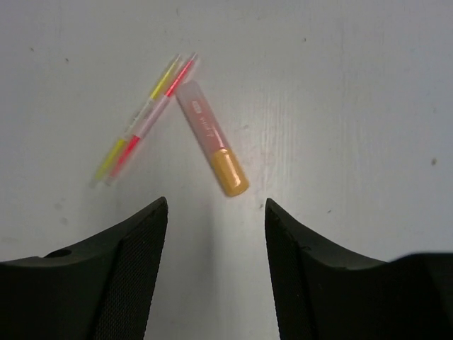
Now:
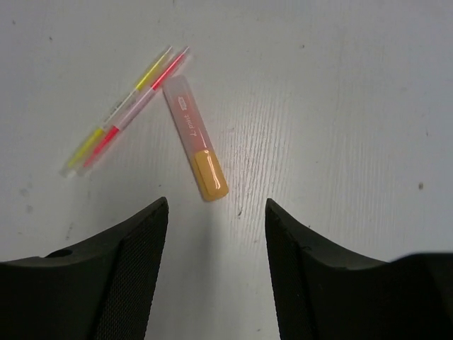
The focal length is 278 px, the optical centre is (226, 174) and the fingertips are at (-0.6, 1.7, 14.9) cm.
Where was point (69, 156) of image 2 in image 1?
[95, 168]
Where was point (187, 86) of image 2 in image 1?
[199, 90]
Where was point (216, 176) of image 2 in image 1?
[236, 172]
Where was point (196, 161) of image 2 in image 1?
[215, 160]
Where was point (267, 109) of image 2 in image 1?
[276, 104]
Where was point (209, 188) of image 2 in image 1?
[231, 184]
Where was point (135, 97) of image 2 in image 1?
[151, 106]
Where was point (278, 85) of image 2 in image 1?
[285, 80]
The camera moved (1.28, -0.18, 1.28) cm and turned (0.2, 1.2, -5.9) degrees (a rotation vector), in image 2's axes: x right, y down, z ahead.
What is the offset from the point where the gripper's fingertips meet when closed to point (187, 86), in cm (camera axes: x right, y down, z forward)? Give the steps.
In image 1: (199, 90)
Lens distortion: small
With the camera's turn undone = (199, 90) rotated by (-0.2, -1.2, 5.9) degrees = (202, 88)
Parallax in x = 202 - 187 = 15 px
Pixels from centre = 202 - 226 = -24 px
Depth = (focal length · move right - pixels from centre · move ahead) / parallax = (278 · 1.28 - (-24) · 1.28) / 15 = (355.84 - (-30.72)) / 15 = 386.56 / 15 = 25.8 cm
Right of the camera = (x - centre x) · depth / focal length = (187 - 226) · 25.8 / 278 = -3.6 cm
Down from the camera = (y - centre y) · depth / focal length = (86 - 174) · 25.8 / 278 = -8.2 cm
From the fingertips = (right, down, depth) - fingertips = (-3.6, -8.2, 25.8) - (-0.6, 1.7, 14.9) = (-3.0, -9.9, 10.9) cm
Is that point where the fingertips would close? no
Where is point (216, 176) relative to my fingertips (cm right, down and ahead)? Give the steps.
In image 1: (236, 172)
Lens distortion: small
With the camera's turn undone = (236, 172) rotated by (-0.2, -1.2, 5.9) degrees = (230, 174)
Parallax in x = 230 - 216 = 14 px
Pixels from centre = 230 - 226 = 4 px
Depth = (focal length · move right - pixels from centre · move ahead) / parallax = (278 · 1.28 - 4 · 1.28) / 14 = (355.84 - 5.12) / 14 = 350.72 / 14 = 25.1 cm
Right of the camera = (x - centre x) · depth / focal length = (216 - 226) · 25.1 / 278 = -0.9 cm
Down from the camera = (y - centre y) · depth / focal length = (176 - 174) · 25.1 / 278 = 0.2 cm
From the fingertips = (right, down, depth) - fingertips = (-0.9, 0.2, 25.1) - (-0.6, 1.7, 14.9) = (-0.3, -1.5, 10.2) cm
Is that point where the fingertips would close? no
